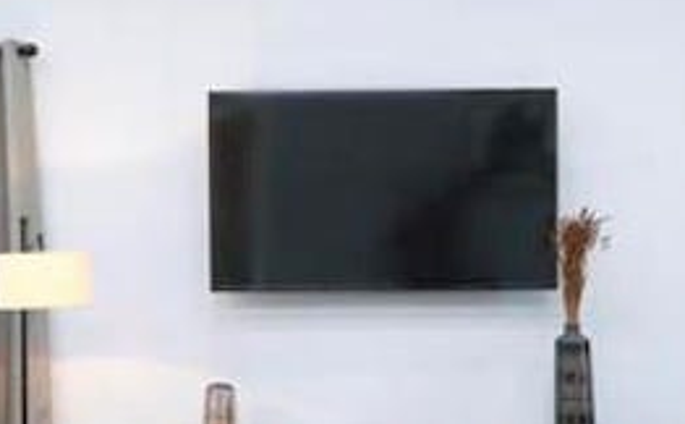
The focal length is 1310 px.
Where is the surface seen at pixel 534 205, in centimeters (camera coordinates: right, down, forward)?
(82, -3, 557)

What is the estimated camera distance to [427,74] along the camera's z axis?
573 cm

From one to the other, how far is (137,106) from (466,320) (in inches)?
67.4

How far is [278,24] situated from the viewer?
5.77 meters

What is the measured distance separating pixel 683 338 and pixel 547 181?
0.91 metres

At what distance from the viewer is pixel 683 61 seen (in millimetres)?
5681

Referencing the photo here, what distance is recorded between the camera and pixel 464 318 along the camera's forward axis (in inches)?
224

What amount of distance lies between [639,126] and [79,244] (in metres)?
2.49

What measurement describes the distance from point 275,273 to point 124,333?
73cm

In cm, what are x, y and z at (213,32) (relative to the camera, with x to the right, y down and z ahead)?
(-56, -78, 578)

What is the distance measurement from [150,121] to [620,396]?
7.78 feet

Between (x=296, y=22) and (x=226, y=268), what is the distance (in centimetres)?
111

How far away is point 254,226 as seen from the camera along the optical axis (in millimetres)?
5612

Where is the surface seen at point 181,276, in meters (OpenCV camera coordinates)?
(-0.70, 0.28, 5.74)

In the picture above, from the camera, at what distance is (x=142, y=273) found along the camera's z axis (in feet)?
18.9

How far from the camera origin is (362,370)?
5.69m

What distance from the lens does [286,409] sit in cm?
569

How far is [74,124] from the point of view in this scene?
5794mm
